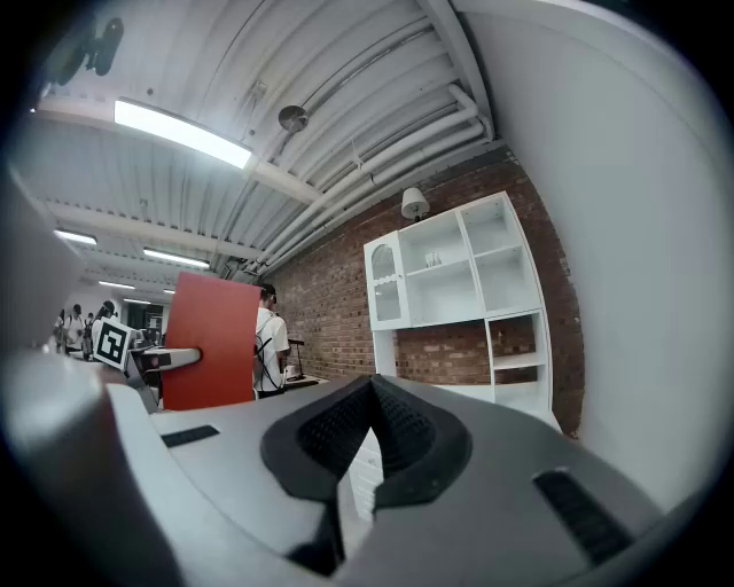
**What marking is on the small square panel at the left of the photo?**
It has a black and white square marker pattern, like a fiducial tag.

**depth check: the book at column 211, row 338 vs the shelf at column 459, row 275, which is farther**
shelf

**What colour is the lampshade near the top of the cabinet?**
The lampshade is white.

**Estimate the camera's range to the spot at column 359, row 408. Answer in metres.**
0.090

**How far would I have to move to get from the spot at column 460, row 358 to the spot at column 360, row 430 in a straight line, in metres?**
1.234

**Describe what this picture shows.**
A wide-angle view past a gripper's dark jaws shows a red panel held at the left, a person in a white top behind it, and a white shelving unit against a brick wall under a ceiling with pipes and strip lights.

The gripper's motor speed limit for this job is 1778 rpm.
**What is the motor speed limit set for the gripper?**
1778 rpm

